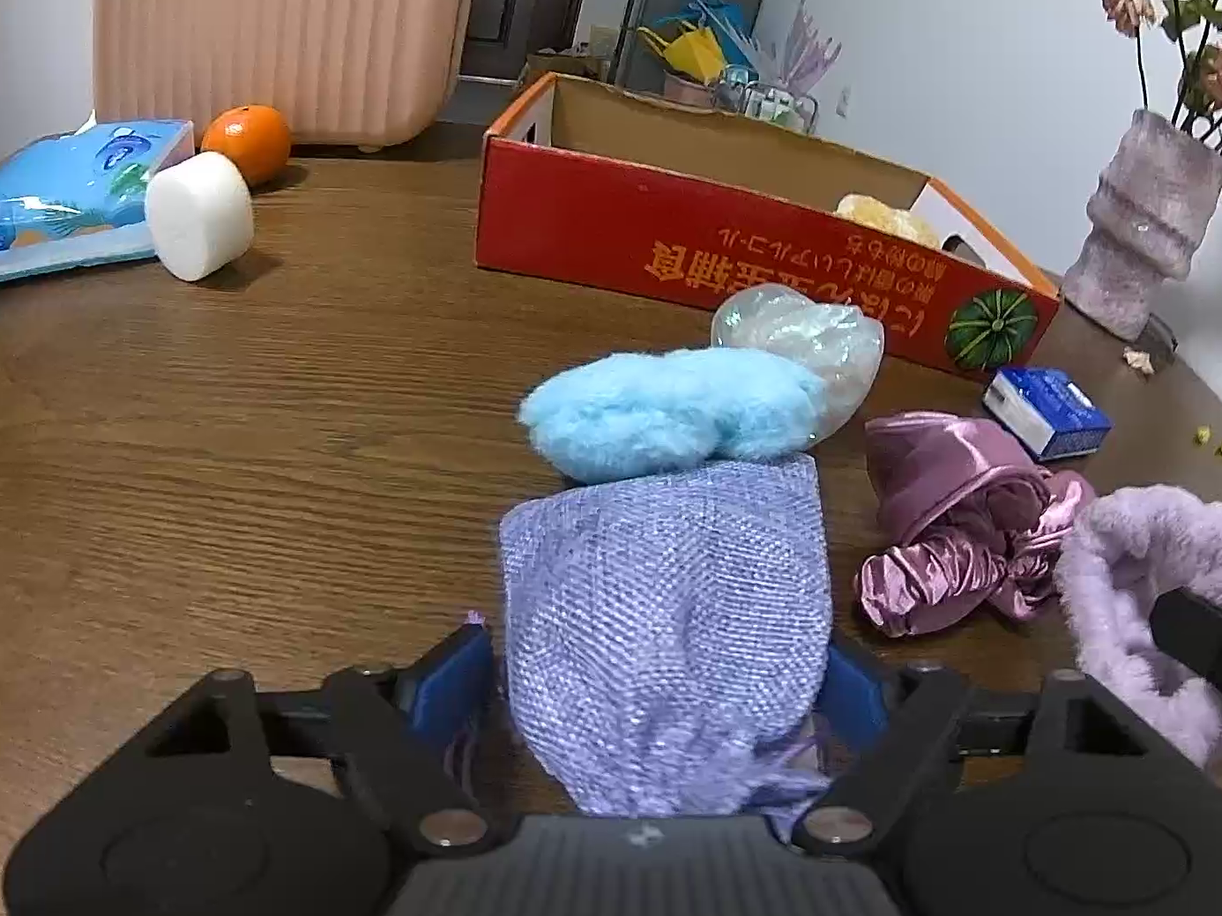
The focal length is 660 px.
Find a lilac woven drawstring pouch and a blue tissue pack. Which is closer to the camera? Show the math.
Lilac woven drawstring pouch: pixel (668, 609), depth ≈ 13.3 cm
Blue tissue pack: pixel (1040, 406), depth ≈ 30.5 cm
Comparison: 13.3 < 30.5
Answer: lilac woven drawstring pouch
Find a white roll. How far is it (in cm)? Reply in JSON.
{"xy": [198, 199], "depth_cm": 22.8}
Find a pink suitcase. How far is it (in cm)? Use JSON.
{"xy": [321, 1], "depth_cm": 31.8}
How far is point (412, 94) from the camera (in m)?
0.386
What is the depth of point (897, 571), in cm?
18.7
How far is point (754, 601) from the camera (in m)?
0.137
